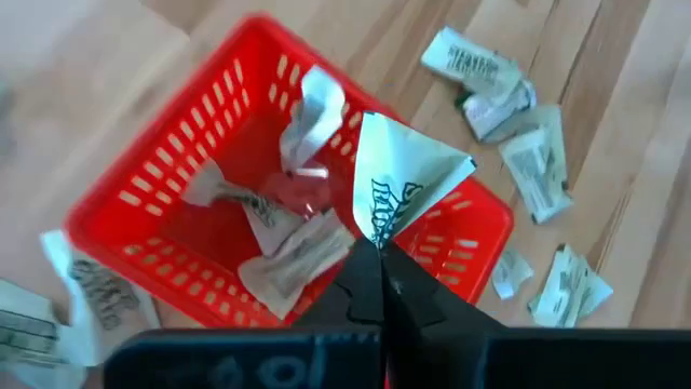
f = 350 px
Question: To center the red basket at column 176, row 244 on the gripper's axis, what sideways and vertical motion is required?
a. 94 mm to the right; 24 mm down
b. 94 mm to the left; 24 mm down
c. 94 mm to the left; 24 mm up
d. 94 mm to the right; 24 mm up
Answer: b

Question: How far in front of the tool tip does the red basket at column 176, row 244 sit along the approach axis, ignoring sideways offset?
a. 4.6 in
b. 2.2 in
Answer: b

